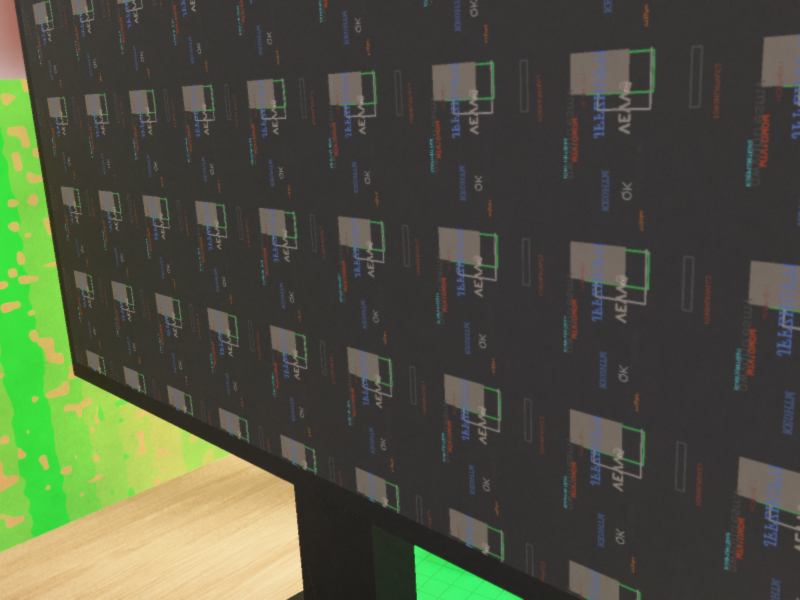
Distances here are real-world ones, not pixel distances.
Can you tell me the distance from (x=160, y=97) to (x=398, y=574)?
24.7 cm

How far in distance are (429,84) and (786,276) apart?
0.123m

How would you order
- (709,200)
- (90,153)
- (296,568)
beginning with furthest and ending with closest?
(296,568), (90,153), (709,200)

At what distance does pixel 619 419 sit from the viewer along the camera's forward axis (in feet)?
0.760

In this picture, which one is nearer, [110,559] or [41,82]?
[41,82]

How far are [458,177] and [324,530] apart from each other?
0.195m

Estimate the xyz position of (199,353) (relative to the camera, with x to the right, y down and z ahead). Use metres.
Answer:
(-0.101, 0.027, 0.403)

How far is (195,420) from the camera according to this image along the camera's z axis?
0.423m

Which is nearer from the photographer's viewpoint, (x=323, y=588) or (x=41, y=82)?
(x=323, y=588)

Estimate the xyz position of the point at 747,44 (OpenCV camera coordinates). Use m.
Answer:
(0.080, -0.059, 0.185)

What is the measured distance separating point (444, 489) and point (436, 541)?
24 mm

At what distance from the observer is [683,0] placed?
193 millimetres

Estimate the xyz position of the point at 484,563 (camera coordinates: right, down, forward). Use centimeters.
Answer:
(3.0, 9.4, 28.6)

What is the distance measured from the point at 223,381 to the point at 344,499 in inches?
3.65

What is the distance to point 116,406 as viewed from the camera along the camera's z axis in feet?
2.323

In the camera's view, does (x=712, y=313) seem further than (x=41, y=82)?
No

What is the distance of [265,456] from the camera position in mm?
379

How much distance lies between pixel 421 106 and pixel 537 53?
0.048 metres

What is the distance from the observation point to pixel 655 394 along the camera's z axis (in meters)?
0.222

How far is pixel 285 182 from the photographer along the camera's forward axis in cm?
32.2

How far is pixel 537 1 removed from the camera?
0.729 feet

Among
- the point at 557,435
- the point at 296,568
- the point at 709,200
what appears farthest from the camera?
the point at 296,568

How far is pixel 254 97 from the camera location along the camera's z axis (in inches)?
12.81
